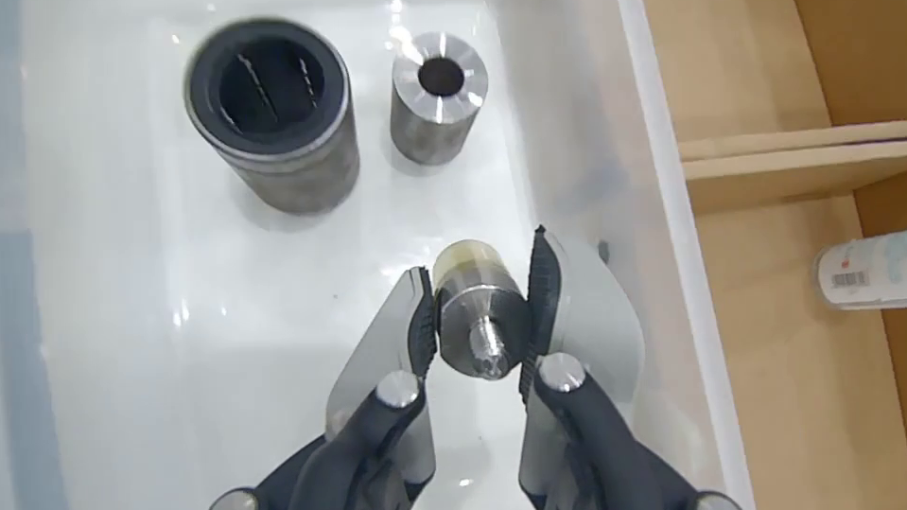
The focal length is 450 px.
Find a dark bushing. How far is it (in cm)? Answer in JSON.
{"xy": [270, 92], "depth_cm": 16.8}
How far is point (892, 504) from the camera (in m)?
0.262
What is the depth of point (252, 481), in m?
0.194
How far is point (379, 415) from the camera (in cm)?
8.2
